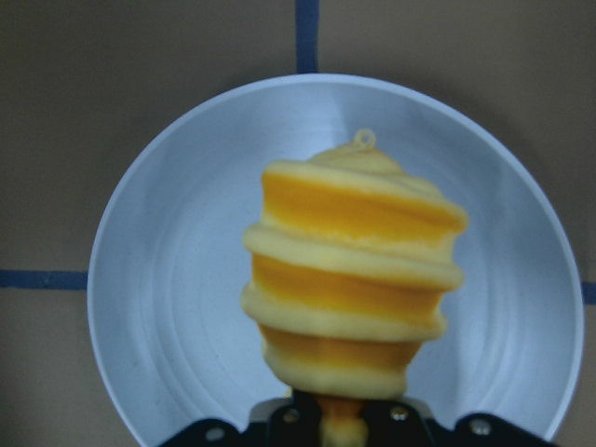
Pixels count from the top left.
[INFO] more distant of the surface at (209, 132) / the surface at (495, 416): the surface at (209, 132)
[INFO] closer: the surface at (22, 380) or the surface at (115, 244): the surface at (115, 244)
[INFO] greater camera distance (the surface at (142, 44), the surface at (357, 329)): the surface at (142, 44)
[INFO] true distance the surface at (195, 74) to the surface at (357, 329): 13.5cm
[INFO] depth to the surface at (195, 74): 19.3cm
